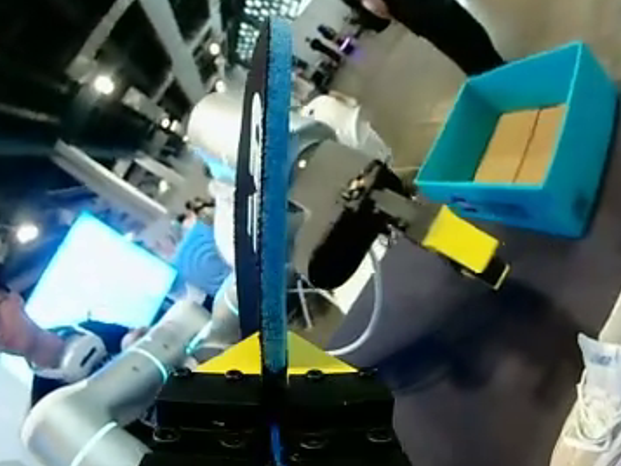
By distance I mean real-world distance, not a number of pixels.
A straight line from point (423,56) to point (312,70) would be 360 centimetres long.
A straight line from point (463,454) to point (153,86) would be 804 centimetres long.
A straight line from point (423,93) to point (576,148) would be 333 centimetres long.
Looking through the camera, point (576,148) is about 43 centimetres away.
The picture puts point (467,188) at a depth of 60 centimetres.
How much farther point (153,86) is than point (463,454) from the camera: 636 centimetres.
